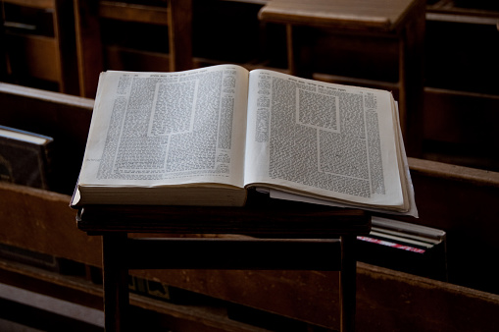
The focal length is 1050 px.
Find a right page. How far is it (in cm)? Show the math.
Location: (325, 142)
Opposite edges: (249, 109), (410, 182)
Size in pixels = sqrt((410 - 249)**2 + (182 - 109)**2) = 177 px
Physical size ~ 27.3 cm
Distance = focal length * physical size / size in pixels = 1050 * 27.3 / 177 = 161.9 cm
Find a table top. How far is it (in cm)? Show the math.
Location: (226, 220)
Opposite edges: (76, 217), (368, 220)
Size in pixels = sqrt((368 - 76)**2 + (220 - 217)**2) = 292 px
Physical size ~ 42.8 cm
Distance = focal length * physical size / size in pixels = 1050 * 42.8 / 292 = 153.9 cm
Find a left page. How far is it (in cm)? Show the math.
Location: (167, 128)
Opposite edges: (86, 147), (245, 112)
Size in pixels = sqrt((245 - 86)**2 + (147 - 112)**2) = 163 px
Physical size ~ 25.2 cm
Distance = focal length * physical size / size in pixels = 1050 * 25.2 / 163 = 162.3 cm
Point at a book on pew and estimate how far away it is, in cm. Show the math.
Location: (242, 141)
Opposite edges: (89, 136), (404, 150)
Size in pixels = sqrt((404 - 89)**2 + (150 - 136)**2) = 315 px
Physical size ~ 48.4 cm
Distance = focal length * physical size / size in pixels = 1050 * 48.4 / 315 = 161.3 cm
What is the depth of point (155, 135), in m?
1.630
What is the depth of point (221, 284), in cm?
214.7
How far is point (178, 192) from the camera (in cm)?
153.6
